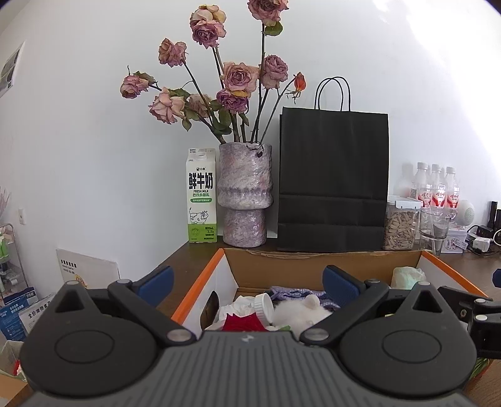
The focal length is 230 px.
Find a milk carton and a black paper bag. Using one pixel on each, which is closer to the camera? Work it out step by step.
Milk carton: pixel (202, 195), depth ≈ 56.3 cm
Black paper bag: pixel (333, 180), depth ≈ 49.8 cm
Depths: 49.8 < 56.3
Answer: black paper bag
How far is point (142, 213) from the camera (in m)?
0.709
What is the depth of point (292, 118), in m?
0.497
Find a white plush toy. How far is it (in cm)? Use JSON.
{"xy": [300, 311], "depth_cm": 18.3}
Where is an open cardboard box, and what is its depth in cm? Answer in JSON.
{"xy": [313, 263], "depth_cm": 32.8}
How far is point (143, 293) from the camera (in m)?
0.099
